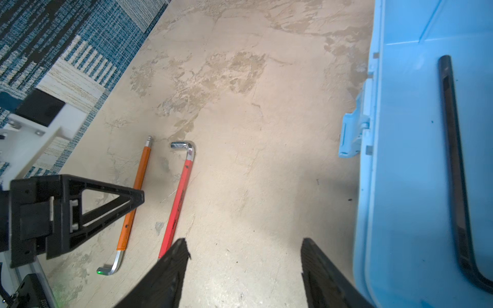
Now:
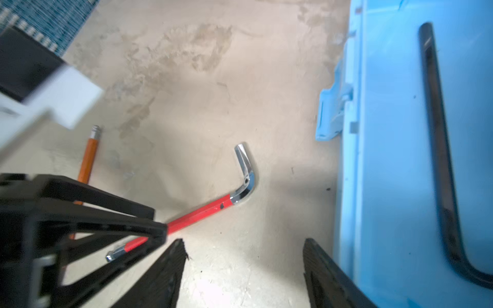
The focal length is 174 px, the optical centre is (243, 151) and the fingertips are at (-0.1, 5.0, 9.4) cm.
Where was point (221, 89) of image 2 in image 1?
[255, 109]
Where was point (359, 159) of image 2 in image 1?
[373, 175]
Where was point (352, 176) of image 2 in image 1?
[367, 189]
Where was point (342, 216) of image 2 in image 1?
[357, 223]
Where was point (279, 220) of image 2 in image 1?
[305, 223]
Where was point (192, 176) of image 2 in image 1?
[229, 182]
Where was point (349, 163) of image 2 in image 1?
[365, 178]
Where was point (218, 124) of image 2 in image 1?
[252, 139]
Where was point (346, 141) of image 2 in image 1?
[362, 160]
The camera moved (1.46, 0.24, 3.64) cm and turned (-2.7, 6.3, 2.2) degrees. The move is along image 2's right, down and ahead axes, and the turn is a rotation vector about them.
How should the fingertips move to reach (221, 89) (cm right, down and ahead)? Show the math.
In image 1: (255, 109)
Lens distortion: small
With the camera's turn undone = (255, 109) rotated by (2.7, -6.3, -2.2) degrees = (234, 100)
Shift in x = 234 − 221 = 13 px
Pixels from centre = 234 − 243 = -9 px
Depth = (focal length × move right − pixels from centre × move ahead) / shift = (174 × 1.46 − (-9) × 3.64) / 13 = (254.04 − (-32.76)) / 13 = 286.8 / 13 = 22.1 cm
Right of the camera ≈ -2.8 cm
Down from the camera ≈ -7.4 cm
From the fingertips = (right, down, depth) − fingertips = (-2.8, -7.4, 22.1) − (-0.1, 5.0, 9.4) = (-2.7, -12.4, 12.7) cm
Between the fingers? no
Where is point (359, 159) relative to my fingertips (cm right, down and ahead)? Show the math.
In image 1: (373, 175)
Lens distortion: small
With the camera's turn undone = (373, 175) rotated by (2.7, -6.3, -2.2) degrees = (345, 161)
Shift in x = 345 − 359 = -14 px
Pixels from centre = 345 − 243 = 102 px
Depth = (focal length × move right − pixels from centre × move ahead) / shift = (174 × 1.46 − 102 × 3.64) / (-14) = (254.04 − 371.28) / (-14) = -117.24 / (-14) = 8.4 cm
Right of the camera = (x − centre x) × depth / focal length = (359 − 243) × 8.4 / 174 = 5.6 cm
Down from the camera = (y − centre y) × depth / focal length = (159 − 151) × 8.4 / 174 = 0.4 cm
From the fingertips = (right, down, depth) − fingertips = (5.6, 0.4, 8.4) − (-0.1, 5.0, 9.4) = (5.7, -4.6, -1.0) cm
Between the fingers? no
